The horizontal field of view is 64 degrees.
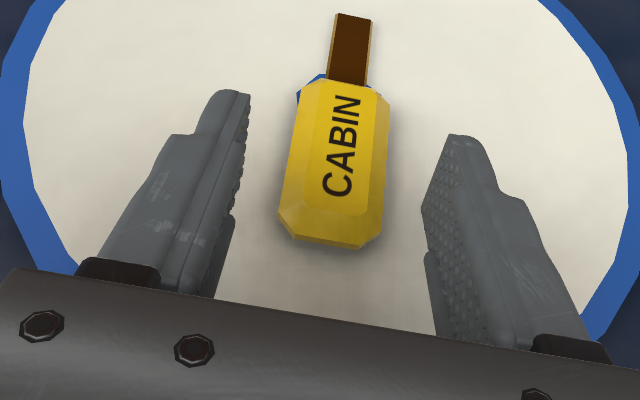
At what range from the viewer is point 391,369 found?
2.50 inches

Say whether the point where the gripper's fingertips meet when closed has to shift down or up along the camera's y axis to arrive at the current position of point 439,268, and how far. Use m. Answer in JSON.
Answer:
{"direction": "down", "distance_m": 0.031}

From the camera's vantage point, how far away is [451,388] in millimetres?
63

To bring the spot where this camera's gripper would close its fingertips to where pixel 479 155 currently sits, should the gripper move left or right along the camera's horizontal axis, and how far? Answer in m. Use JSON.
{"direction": "right", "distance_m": 0.037}

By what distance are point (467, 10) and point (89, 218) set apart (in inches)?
7.70

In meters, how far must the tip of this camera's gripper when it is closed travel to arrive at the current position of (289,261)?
0.046

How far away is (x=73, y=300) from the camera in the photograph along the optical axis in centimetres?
6.3

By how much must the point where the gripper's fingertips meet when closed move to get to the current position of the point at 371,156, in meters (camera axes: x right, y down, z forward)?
(0.012, -0.002, 0.028)

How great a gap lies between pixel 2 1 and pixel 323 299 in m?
0.188

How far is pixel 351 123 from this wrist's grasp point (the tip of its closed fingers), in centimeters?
3.6

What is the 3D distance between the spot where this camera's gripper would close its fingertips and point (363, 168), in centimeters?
2.7

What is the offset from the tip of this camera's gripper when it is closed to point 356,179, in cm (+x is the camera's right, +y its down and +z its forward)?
(0.6, 0.7, 2.2)

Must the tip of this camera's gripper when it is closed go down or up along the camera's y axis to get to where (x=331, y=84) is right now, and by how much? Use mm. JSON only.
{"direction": "up", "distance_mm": 30}

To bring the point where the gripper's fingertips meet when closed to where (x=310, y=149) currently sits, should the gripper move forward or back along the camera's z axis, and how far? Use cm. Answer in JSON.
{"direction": "forward", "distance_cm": 2.5}

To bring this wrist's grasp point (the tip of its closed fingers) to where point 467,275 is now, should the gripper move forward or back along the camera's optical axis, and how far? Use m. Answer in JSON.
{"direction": "back", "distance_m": 0.040}

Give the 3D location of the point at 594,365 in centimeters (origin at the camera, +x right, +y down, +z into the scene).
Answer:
(3.8, 2.3, 7.1)

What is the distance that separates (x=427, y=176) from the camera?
0.202 m

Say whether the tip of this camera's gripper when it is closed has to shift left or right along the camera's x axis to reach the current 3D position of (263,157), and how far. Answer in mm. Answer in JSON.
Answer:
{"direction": "left", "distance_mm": 28}

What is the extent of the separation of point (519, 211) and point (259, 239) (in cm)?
9.2

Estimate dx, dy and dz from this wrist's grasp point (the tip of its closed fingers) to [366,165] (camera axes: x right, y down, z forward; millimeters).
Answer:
(10, 2, 26)
